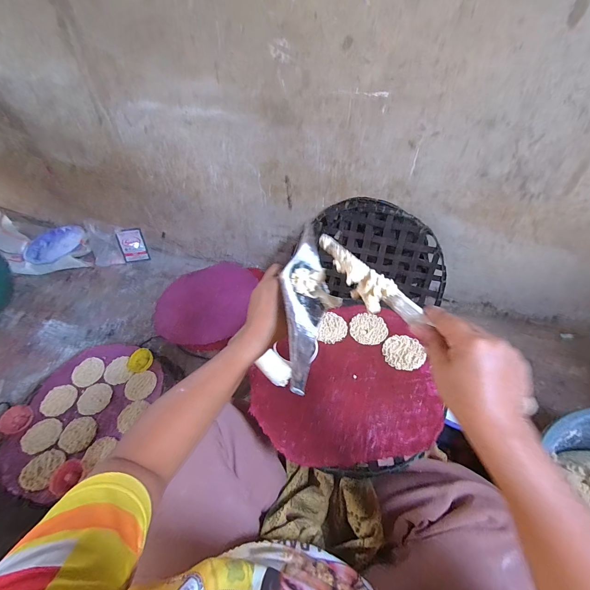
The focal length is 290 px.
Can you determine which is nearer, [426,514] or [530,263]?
[426,514]

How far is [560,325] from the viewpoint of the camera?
2.712 feet

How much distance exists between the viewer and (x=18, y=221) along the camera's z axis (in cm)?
139.7

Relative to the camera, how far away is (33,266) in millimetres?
1133

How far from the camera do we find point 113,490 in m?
0.272

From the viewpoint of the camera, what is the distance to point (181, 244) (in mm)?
1112

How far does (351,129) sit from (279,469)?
0.709 meters

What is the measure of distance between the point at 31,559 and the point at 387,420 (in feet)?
1.453

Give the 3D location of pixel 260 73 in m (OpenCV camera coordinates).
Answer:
(-0.075, -0.479, 0.635)

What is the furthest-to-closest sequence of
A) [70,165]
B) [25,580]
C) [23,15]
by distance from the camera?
[70,165], [23,15], [25,580]

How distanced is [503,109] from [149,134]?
85.5cm

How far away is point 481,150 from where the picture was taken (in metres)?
0.615

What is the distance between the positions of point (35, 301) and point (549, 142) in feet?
4.923

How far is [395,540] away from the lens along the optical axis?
0.420 meters

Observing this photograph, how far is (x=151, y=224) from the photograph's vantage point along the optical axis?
1.086 m

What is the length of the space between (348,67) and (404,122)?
0.511 ft

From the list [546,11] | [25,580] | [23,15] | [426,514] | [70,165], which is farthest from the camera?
[70,165]

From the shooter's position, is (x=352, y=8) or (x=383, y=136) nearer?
(x=352, y=8)

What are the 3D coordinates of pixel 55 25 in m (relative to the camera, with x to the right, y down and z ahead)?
(-0.571, -0.640, 0.693)

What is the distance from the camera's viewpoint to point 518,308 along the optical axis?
83.4cm

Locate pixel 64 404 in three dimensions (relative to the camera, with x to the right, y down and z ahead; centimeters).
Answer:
(-55.8, 26.5, 70.1)

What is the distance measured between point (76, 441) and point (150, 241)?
0.718 metres

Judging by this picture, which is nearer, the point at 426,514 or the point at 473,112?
the point at 426,514
